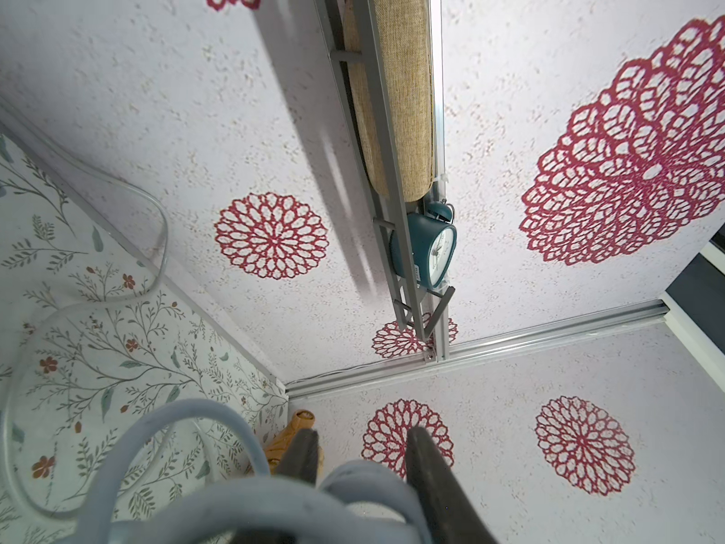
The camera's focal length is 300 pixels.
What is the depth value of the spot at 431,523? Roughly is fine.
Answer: about 6 centimetres
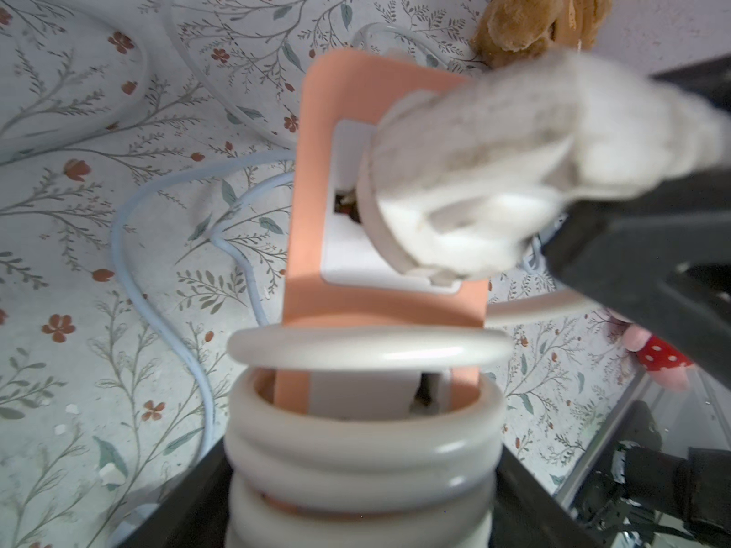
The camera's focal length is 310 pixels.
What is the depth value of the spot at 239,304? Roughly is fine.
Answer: about 25 centimetres
